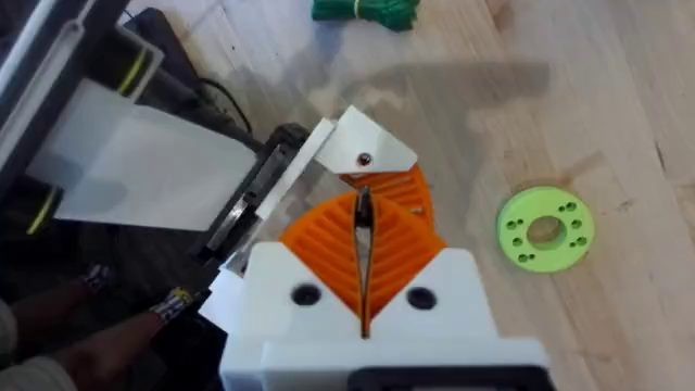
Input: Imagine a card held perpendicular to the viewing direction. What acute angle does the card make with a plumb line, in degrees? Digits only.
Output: 72
